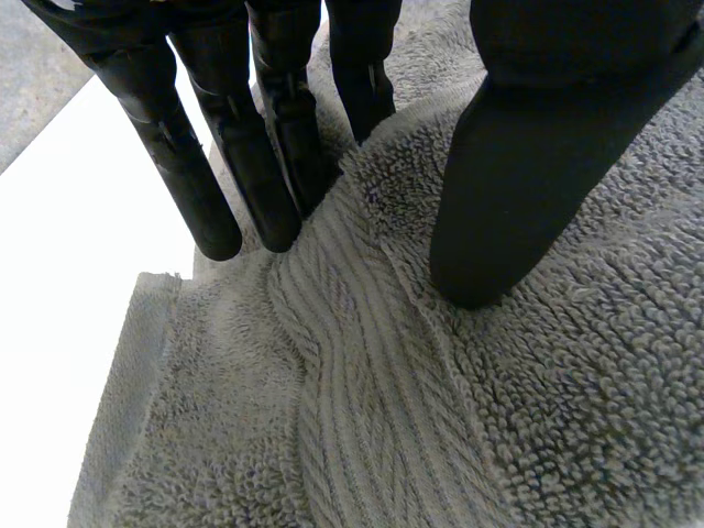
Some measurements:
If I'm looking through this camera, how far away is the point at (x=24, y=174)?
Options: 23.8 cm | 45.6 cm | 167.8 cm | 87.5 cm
45.6 cm
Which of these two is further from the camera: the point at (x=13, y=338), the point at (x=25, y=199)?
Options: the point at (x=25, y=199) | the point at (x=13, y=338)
the point at (x=25, y=199)
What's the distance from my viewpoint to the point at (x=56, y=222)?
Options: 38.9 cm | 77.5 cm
38.9 cm
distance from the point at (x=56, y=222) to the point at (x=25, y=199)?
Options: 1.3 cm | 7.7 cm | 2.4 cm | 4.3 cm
7.7 cm
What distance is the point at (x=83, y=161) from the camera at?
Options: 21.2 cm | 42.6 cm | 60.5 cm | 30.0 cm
42.6 cm
